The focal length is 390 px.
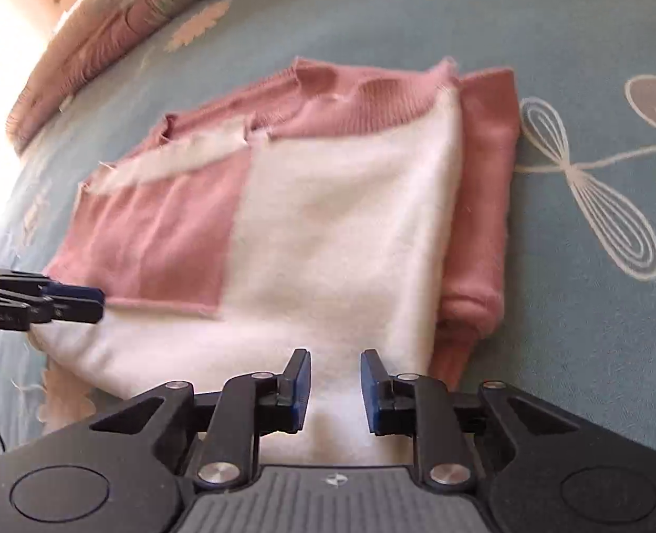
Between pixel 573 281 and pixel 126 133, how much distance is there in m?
0.573

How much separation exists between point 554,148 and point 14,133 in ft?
6.319

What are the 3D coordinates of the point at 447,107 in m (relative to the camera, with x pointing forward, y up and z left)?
(0.179, 0.080, -0.060)

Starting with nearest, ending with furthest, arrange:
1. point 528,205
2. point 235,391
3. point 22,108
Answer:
point 235,391 → point 528,205 → point 22,108

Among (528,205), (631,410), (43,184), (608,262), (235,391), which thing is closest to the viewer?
(235,391)

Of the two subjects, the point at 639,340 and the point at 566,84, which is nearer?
the point at 639,340

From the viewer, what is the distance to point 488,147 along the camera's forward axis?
17.7 centimetres

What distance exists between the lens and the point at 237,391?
0.090 metres

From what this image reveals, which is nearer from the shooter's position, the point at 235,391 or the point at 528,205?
the point at 235,391

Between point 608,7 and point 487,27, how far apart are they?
11.4 centimetres

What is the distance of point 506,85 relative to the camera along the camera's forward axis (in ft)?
0.601

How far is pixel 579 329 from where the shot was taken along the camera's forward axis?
0.472ft

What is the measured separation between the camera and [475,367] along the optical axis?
0.156 metres

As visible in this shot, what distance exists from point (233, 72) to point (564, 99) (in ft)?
1.157

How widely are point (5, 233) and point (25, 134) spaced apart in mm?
791

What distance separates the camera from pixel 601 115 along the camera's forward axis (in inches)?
6.93

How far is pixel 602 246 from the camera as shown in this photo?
5.96 inches

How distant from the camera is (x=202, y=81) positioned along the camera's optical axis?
1.443 ft

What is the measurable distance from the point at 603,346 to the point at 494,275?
6.1cm

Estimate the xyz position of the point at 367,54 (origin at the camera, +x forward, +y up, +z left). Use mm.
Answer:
(298, 180, -33)

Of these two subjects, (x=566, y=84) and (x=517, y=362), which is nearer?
(x=517, y=362)

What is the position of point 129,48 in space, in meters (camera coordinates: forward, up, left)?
(0.840, 0.588, 0.539)

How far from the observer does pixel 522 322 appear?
0.520 ft
